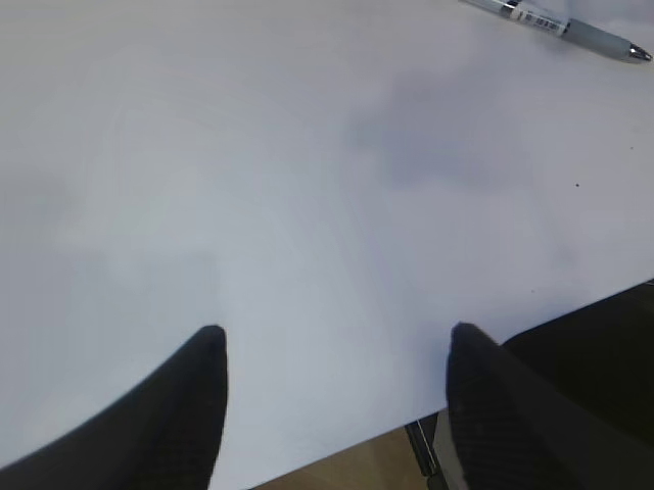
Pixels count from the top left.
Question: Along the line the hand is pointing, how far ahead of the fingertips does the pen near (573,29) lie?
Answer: 23.3 cm or so.

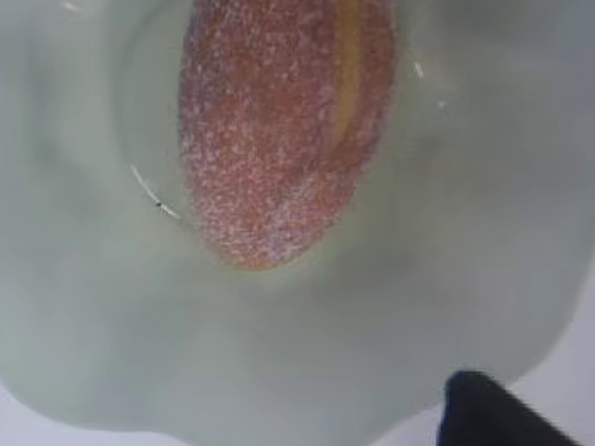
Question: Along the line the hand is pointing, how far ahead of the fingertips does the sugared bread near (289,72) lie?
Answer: 11.8 cm or so.

